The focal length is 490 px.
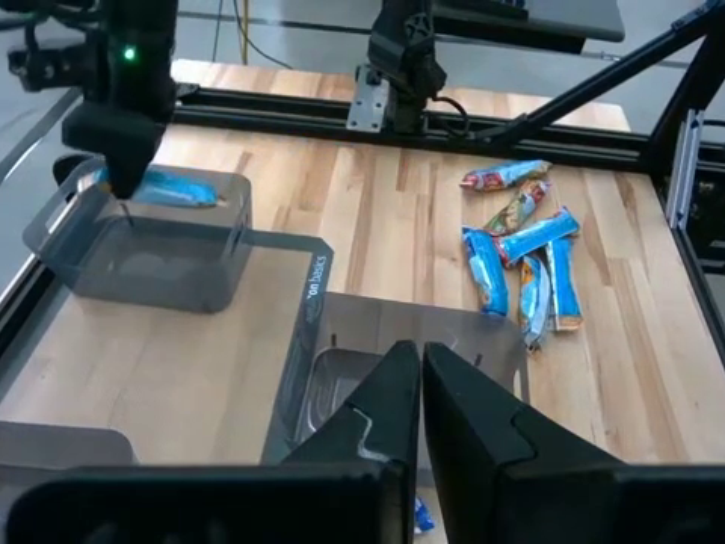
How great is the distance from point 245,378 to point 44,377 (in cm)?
18.8

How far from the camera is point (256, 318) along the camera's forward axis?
20.28 inches

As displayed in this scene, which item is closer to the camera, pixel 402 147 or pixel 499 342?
pixel 499 342

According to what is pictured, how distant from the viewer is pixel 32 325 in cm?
50.0

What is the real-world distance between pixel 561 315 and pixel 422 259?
16.5 cm

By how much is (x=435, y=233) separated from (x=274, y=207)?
0.20 metres

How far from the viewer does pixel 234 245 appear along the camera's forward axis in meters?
0.50

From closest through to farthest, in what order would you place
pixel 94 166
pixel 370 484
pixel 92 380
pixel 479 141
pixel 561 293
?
pixel 370 484
pixel 92 380
pixel 561 293
pixel 94 166
pixel 479 141

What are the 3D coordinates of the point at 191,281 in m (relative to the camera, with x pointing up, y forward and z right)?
(-0.010, 0.485, -0.168)

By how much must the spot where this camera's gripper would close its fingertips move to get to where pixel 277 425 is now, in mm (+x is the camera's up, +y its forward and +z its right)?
(-118, 333, -90)

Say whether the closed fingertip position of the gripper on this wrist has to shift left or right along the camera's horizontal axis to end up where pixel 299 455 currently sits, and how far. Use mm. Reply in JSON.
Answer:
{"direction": "left", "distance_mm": 21}

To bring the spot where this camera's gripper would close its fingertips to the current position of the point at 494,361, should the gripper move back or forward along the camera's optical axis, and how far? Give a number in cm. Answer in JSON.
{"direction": "forward", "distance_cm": 35.0}

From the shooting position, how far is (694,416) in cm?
45.6

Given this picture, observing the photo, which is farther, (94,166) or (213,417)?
(94,166)

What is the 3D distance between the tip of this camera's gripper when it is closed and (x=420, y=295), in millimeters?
435

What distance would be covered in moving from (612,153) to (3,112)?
252.5cm

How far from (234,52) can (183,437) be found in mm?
2527

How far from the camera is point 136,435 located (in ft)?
1.42

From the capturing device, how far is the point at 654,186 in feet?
2.21

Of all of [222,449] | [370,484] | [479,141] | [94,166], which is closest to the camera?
[370,484]

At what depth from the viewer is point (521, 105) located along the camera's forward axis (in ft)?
2.56

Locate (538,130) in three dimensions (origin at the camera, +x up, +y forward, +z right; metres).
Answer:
(0.195, 0.667, 0.243)

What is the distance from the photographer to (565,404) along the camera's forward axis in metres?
0.46

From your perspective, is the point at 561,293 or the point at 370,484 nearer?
the point at 370,484

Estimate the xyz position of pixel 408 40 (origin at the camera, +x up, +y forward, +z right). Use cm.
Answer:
(27.9, 58.9, 5.6)

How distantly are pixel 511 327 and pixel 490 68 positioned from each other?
1.98 meters

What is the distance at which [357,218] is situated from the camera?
2.017 ft
